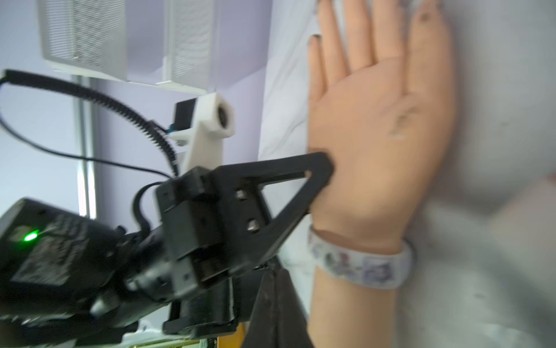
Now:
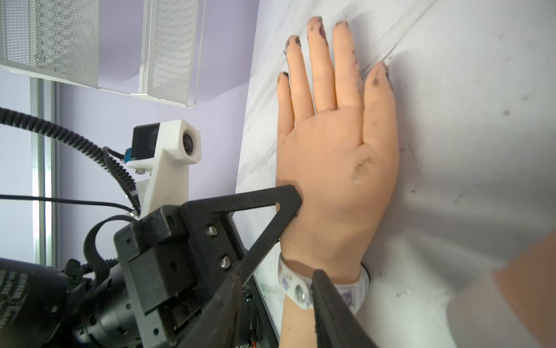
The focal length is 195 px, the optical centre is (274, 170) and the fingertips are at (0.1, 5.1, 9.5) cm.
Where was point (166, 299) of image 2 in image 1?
[196, 248]
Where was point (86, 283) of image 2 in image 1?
[132, 238]
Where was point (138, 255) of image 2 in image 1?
[173, 207]
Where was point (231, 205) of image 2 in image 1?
[260, 171]
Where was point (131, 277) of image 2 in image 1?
[166, 226]
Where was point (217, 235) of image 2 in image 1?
[246, 199]
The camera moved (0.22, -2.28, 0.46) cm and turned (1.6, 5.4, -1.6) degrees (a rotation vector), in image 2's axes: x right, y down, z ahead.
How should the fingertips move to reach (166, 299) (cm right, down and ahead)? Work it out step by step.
In image 1: (196, 248)
Lens distortion: small
With the camera's turn undone = (196, 248) rotated by (-1.6, -5.4, 1.6) degrees = (170, 255)
Parallax in y = 255 - 299 = -44 px
Pixels from centre = 255 - 170 = 85 px
Depth = (focal length * move down - pixels from centre * move ahead) / parallax = (195 * (-2.28) - 85 * 0.46) / (-44) = (-444.6 - 39.1) / (-44) = -483.7 / (-44) = 11.0 cm
Right of the camera ≈ -6.1 cm
Down from the camera ≈ 6.8 cm
Offset = (right, down, depth) - fingertips = (-6.1, 6.8, 11.0) - (0.1, 5.1, 9.5) = (-6.2, 1.7, 1.5) cm
Between the fingers? no
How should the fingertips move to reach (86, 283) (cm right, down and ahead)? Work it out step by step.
In image 1: (132, 238)
Lens distortion: small
With the camera's turn undone = (132, 238) rotated by (-1.6, -5.4, 1.6) degrees = (98, 245)
Parallax in y = 245 - 283 = -38 px
Pixels from centre = 245 - 170 = 75 px
Depth = (focal length * move down - pixels from centre * move ahead) / parallax = (195 * (-2.28) - 75 * 0.46) / (-38) = (-444.6 - 34.5) / (-38) = -479.1 / (-38) = 12.6 cm
Right of the camera ≈ -12.2 cm
Down from the camera ≈ 6.9 cm
Offset = (right, down, depth) - fingertips = (-12.2, 6.9, 12.6) - (0.1, 5.1, 9.5) = (-12.3, 1.8, 3.1) cm
Between the fingers? no
